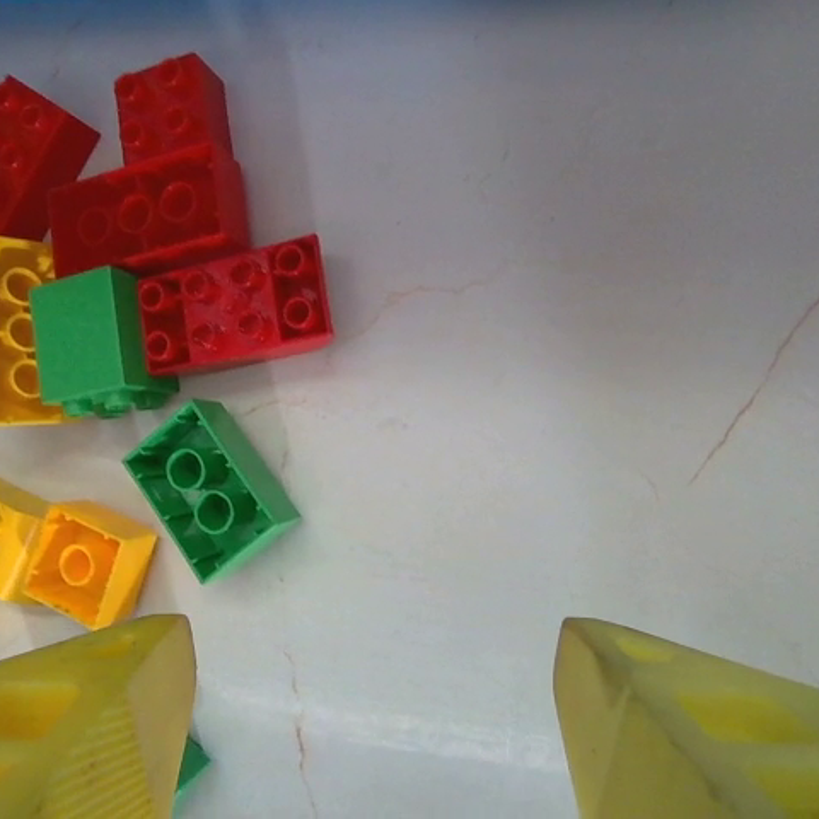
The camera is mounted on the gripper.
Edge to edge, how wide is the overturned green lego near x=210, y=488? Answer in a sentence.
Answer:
A grasp on the overturned green lego near x=210, y=488 requires a jaw opening of about 0.036 metres.
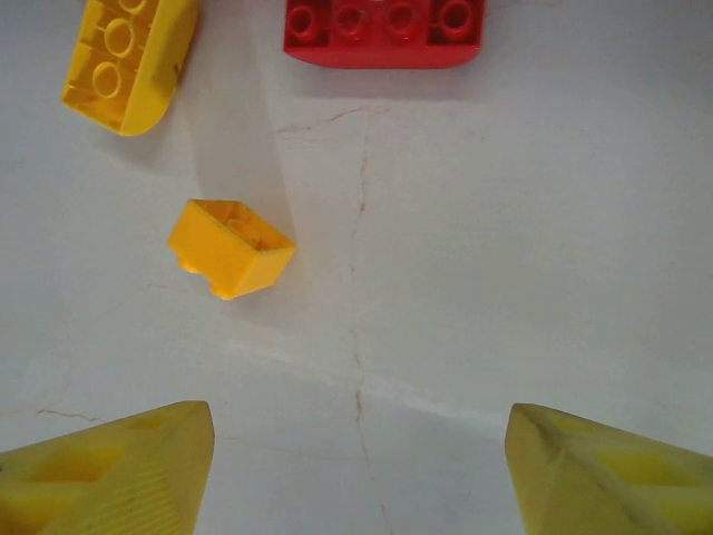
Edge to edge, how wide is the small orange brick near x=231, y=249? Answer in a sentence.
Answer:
A grasp on the small orange brick near x=231, y=249 requires a jaw opening of about 0.042 metres.
